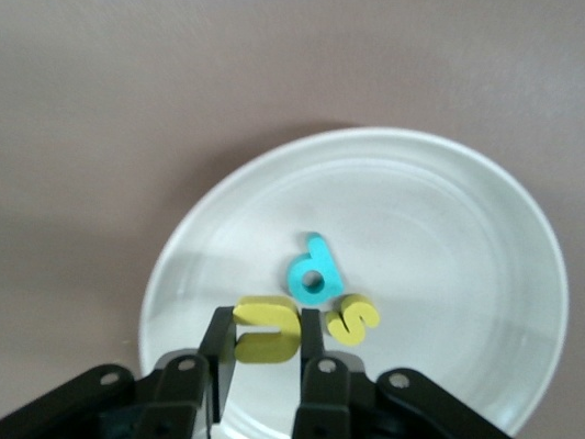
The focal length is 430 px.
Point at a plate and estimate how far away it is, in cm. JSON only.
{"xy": [430, 228], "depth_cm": 20.3}
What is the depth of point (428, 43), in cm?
19.1
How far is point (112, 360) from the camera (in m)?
0.21
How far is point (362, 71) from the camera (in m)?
0.19
